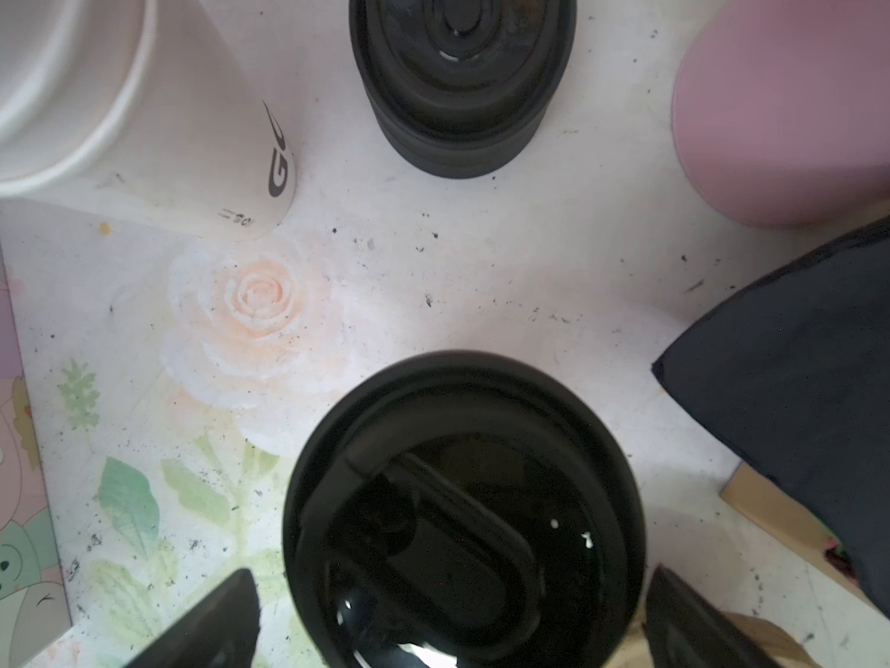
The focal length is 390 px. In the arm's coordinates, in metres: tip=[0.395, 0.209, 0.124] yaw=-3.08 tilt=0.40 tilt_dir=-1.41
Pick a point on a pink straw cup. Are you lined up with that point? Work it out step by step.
Pink straw cup: pixel (844, 96)
Going straight down, the gripper lands at: (463, 448)
Error right in the image: about 0.113 m
Error up in the image: about 0.123 m
Image right, in the arm's axes = (cos(yaw), sin(yaw)) = (cos(-3.08), sin(-3.08)) = (-0.998, -0.062)
Image up, in the arm's axes = (-sin(yaw), cos(yaw)) = (0.062, -0.998)
Move = error right * image right + error up * image up = 0.113 * (-0.998, -0.062) + 0.123 * (0.062, -0.998) = (-0.105, -0.130) m
New position = tip + move = (0.395, 0.209) + (-0.105, -0.130) = (0.290, 0.079) m
Distance to move = sqrt((-0.105)^2 + (-0.130)^2) = 0.167 m
Lined up (within 0.02 m)? 0.167 >= 0.02, so no
